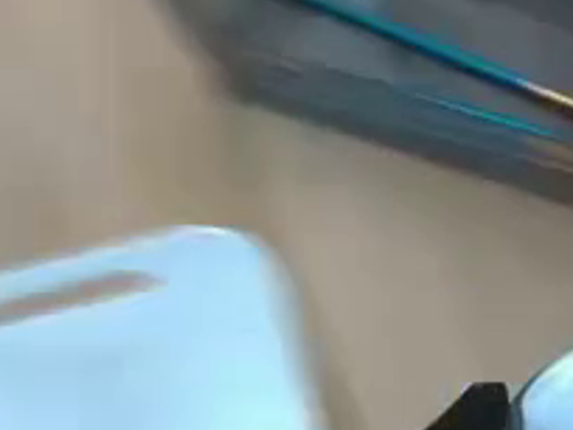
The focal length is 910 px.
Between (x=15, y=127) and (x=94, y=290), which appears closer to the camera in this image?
(x=94, y=290)

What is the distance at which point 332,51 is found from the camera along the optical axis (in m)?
0.384

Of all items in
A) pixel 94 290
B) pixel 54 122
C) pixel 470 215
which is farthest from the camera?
pixel 54 122

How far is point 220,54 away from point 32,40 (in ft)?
0.276

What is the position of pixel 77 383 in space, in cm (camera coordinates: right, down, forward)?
(-6.4, 5.4, 31.3)

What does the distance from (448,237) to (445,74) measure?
2.75 inches

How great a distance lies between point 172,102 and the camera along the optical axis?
393 mm

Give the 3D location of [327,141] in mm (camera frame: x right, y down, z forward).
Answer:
(18, -29, 375)

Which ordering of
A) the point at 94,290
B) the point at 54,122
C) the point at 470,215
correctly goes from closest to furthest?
the point at 94,290 → the point at 470,215 → the point at 54,122

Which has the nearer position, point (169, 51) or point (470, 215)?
point (470, 215)

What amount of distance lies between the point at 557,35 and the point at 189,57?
153mm

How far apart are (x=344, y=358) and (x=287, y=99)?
0.356ft

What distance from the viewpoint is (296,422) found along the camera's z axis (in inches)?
11.11

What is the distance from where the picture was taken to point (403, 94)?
358 mm

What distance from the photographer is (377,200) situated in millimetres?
361

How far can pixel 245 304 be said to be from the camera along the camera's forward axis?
27.7cm

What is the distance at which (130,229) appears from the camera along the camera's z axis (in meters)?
0.375

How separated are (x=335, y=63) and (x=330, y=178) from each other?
0.049 metres

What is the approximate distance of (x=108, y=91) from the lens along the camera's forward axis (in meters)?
0.400

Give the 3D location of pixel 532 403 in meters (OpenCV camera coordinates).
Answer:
(0.025, 0.019, 0.089)

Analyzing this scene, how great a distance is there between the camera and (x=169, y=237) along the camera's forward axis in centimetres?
27.8

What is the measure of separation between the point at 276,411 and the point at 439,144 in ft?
0.434

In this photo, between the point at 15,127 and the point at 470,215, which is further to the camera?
the point at 15,127
